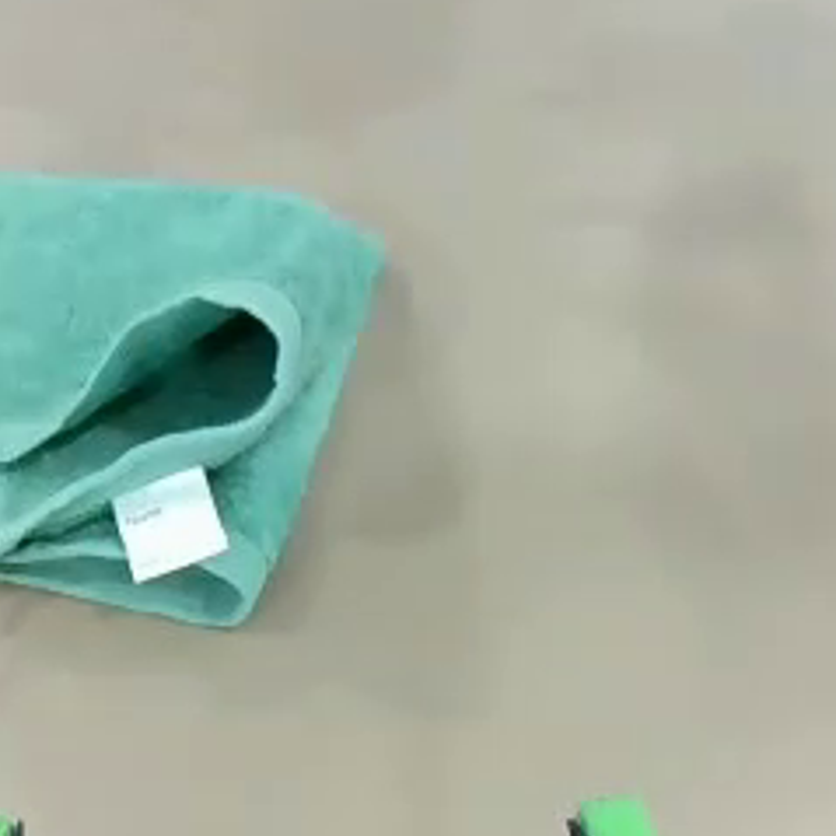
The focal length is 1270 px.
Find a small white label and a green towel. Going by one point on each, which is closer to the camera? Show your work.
Small white label: at (173, 533), depth ≈ 42.2 cm
Green towel: at (40, 334), depth ≈ 49.0 cm
Depths: 42.2 < 49.0
Closer: small white label
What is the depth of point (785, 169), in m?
0.561
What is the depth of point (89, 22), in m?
0.608
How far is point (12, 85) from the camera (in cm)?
57.9
